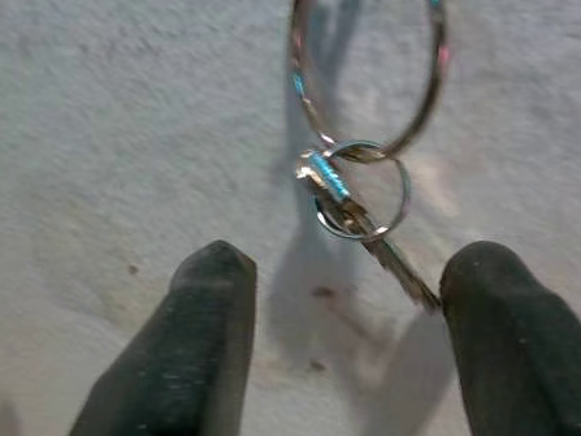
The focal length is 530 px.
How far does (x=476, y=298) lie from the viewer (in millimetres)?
82

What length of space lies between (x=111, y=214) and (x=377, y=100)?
0.083m

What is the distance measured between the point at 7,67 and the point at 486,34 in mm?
123

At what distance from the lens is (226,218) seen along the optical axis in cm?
13.5

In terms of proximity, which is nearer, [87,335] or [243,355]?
[243,355]

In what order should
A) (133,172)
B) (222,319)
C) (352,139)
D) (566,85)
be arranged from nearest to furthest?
1. (222,319)
2. (566,85)
3. (352,139)
4. (133,172)

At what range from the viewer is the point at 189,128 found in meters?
0.130

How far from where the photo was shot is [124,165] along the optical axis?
0.143m

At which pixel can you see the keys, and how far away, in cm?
(359, 195), 11.7 cm

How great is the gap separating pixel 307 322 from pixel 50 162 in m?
0.085

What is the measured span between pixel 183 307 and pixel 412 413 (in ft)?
0.282

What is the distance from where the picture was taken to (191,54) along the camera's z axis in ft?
0.400

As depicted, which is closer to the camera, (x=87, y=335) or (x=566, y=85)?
(x=566, y=85)

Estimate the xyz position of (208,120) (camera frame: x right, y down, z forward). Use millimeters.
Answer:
(-19, -23, 127)

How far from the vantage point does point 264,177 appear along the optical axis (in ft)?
0.415

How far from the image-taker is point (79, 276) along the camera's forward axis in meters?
0.165

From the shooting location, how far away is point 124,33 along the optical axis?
128 mm

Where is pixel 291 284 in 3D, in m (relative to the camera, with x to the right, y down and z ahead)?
(0.000, 0.017, 0.136)
